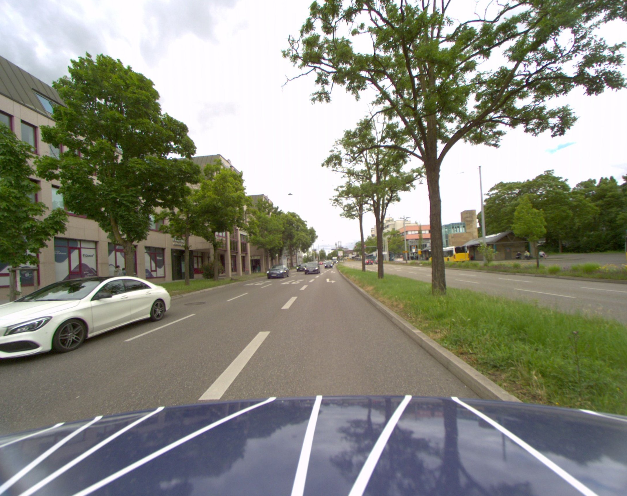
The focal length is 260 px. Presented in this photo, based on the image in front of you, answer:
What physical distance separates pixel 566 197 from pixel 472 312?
41.3 metres

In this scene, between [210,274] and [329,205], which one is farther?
[210,274]

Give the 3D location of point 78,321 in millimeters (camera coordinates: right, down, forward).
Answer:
(-4769, 1493, 5400)

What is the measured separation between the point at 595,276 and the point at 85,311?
2227 cm

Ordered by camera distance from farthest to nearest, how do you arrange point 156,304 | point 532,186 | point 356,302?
1. point 532,186
2. point 356,302
3. point 156,304

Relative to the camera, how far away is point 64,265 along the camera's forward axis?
17703mm

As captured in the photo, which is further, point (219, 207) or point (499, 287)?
point (219, 207)

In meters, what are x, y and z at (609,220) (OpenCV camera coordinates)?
(55.22, -5.07, 48.05)

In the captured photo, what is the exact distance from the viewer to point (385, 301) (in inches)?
349

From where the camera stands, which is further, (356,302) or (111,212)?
(111,212)

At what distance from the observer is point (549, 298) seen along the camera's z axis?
372 inches

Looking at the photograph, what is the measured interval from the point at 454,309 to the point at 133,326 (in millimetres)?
8293

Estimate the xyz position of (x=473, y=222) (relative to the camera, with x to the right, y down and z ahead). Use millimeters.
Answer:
(37619, -5965, 61186)

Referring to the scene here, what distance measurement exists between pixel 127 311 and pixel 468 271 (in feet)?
93.6

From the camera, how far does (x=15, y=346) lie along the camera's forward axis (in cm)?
456

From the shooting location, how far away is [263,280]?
2580 cm

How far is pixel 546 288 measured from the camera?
12335 mm

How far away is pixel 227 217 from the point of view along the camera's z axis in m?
22.1

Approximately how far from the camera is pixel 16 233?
27.7ft

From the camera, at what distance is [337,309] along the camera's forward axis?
906 centimetres

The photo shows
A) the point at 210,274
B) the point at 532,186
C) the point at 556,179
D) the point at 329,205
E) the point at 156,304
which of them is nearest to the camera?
the point at 156,304

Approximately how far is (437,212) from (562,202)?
145 feet

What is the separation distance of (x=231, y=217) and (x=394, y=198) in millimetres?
13599
